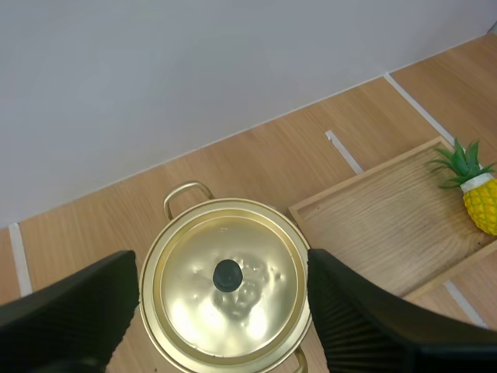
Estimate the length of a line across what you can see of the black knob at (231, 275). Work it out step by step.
Actual size ≈ 2.6 cm
Endpoints: (213, 275), (242, 275)
Apparent size = 242 - 213 = 29 px
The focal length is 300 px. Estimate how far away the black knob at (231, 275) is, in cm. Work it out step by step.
Depth = focal length · actual size / apparent size = 300 · 2.6 / 29 = 26.9 cm
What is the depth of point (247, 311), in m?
0.28
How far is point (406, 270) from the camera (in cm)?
36.2
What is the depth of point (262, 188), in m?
0.42
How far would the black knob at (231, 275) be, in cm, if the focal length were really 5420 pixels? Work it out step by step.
Depth = focal length · actual size / apparent size = 5420 · 2.6 / 29 = 485.9 cm
